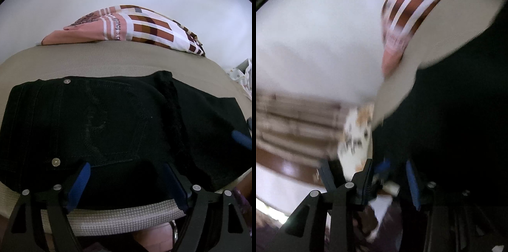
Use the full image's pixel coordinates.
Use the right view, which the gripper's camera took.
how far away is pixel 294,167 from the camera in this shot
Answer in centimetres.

102.8

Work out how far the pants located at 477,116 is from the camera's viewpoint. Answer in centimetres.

9.1

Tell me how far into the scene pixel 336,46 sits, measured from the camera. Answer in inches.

23.6

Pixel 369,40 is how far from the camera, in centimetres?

55.9

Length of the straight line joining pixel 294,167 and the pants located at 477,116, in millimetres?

1523

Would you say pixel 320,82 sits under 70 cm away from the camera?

No

